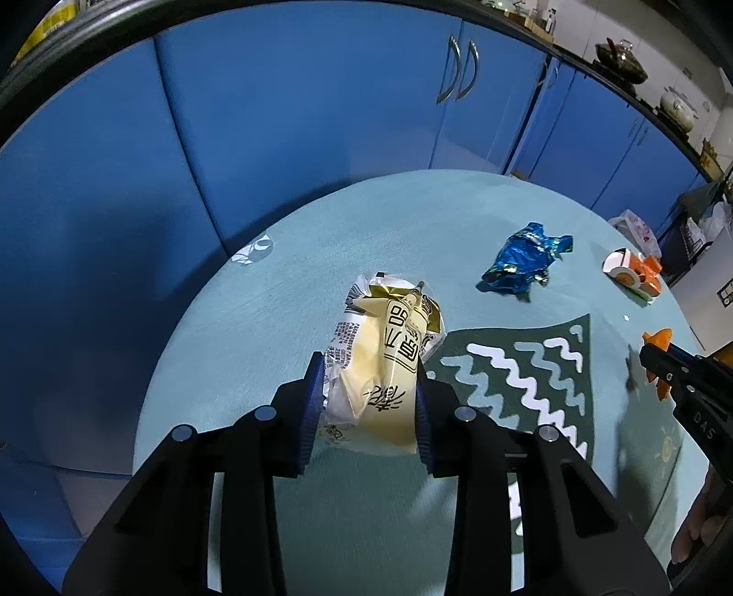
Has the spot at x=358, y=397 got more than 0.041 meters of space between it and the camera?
Yep
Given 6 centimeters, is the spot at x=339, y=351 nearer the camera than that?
Nope
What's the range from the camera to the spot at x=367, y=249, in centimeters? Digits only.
19
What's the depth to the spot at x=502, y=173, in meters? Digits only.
1.03
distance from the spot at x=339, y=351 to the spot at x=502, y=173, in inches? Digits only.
48
